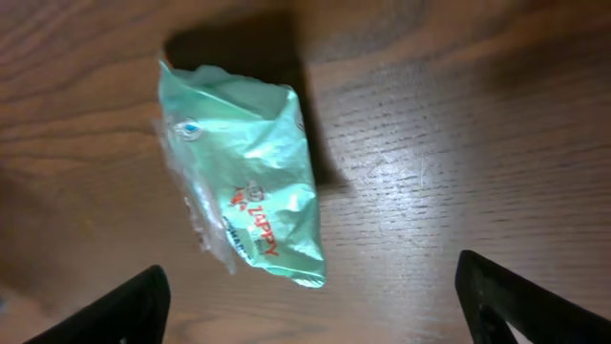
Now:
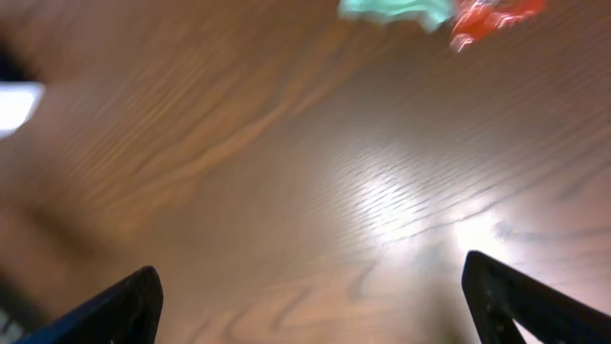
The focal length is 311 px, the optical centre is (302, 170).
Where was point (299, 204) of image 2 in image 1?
[337, 236]
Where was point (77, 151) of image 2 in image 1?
out of view
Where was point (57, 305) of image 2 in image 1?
out of view
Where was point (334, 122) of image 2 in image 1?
[487, 126]
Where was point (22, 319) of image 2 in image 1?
out of view
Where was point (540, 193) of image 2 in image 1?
out of view
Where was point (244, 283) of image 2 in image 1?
[209, 300]
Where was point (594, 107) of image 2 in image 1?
out of view
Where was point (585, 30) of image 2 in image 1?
out of view
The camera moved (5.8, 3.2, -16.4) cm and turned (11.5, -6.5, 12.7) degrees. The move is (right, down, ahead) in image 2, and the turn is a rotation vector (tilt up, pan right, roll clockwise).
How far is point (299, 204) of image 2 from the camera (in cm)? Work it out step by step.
Same point in image 1: (337, 236)
Lens distortion: small
Corrected for the turn = (337, 236) rotated by (-11.5, 6.5, -12.7) degrees = (399, 292)
Disparity in x = 399 - 299 = 100 px
Pixels from centre = 399 - 302 = 97 px
Depth = (focal length * move right - pixels from centre * move ahead) / disparity = (311 * 5.8 - 97 * (-16.4)) / 100 = (1803.8 - (-1590.8)) / 100 = 3394.6 / 100 = 33.9 cm
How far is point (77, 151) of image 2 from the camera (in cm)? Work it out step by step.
Same point in image 1: out of view, so can't triangulate
Depth: about 41.1 cm
